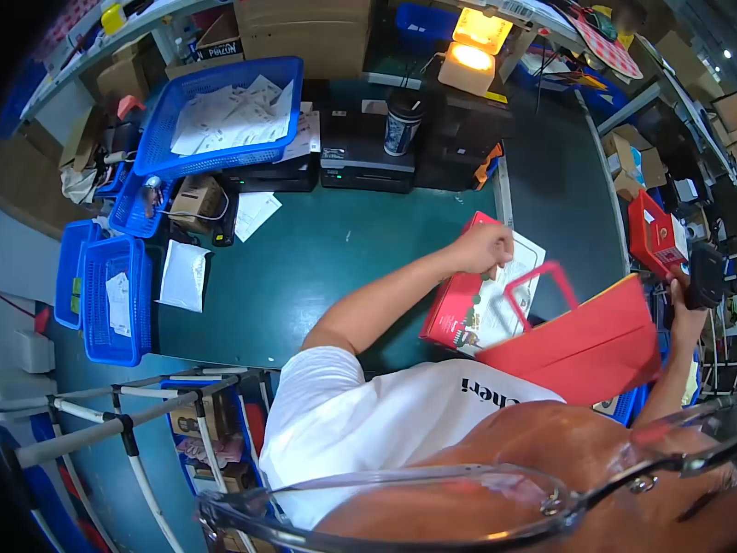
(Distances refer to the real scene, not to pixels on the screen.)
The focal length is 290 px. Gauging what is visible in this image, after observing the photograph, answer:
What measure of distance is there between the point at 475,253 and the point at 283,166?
0.542 metres

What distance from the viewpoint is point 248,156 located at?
60.2cm

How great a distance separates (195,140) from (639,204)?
1.636m

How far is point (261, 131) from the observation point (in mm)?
589

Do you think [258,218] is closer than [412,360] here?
No

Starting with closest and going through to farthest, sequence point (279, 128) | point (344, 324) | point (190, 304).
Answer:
point (344, 324)
point (279, 128)
point (190, 304)

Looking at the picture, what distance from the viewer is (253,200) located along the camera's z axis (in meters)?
0.768

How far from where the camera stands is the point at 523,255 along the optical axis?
655 millimetres

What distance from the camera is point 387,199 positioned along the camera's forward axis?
0.792 meters

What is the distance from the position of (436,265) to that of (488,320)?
0.315 meters

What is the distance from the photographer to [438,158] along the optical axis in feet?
2.142

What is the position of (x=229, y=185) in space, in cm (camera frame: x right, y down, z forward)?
(-40.5, -25.8, 72.4)

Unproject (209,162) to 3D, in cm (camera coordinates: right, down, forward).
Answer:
(-41.2, -28.7, 60.0)

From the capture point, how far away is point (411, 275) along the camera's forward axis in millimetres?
400

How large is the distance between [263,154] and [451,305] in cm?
56.5

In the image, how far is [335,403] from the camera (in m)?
0.221

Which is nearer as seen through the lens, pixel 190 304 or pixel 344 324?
pixel 344 324

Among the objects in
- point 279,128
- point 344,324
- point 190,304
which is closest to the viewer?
point 344,324

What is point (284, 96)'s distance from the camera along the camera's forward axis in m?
0.634

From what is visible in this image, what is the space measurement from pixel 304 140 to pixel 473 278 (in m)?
0.559

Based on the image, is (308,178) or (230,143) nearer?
(230,143)

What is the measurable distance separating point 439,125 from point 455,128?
3.6 centimetres

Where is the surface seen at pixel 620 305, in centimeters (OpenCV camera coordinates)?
(41.1, 4.5, 33.0)
